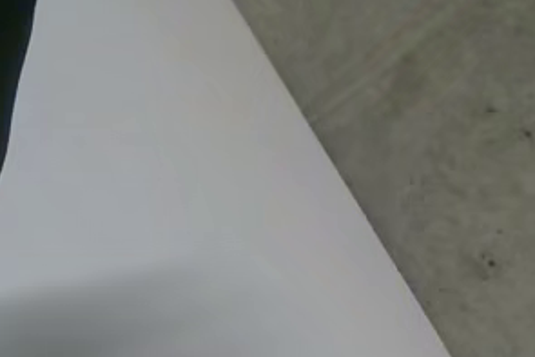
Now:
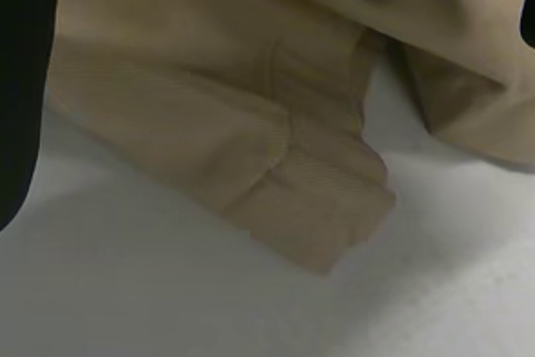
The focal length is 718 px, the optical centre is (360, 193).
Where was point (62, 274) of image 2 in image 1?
out of view
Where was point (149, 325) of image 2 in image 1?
out of view
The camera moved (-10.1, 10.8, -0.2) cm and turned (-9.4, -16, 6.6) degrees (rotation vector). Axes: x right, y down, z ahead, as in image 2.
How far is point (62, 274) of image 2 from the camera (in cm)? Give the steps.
Match in image 1: out of view, so can't triangulate
Estimated depth: about 14.5 cm
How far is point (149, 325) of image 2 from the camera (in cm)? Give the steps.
Match in image 1: out of view, so can't triangulate
Estimated depth: about 14.9 cm
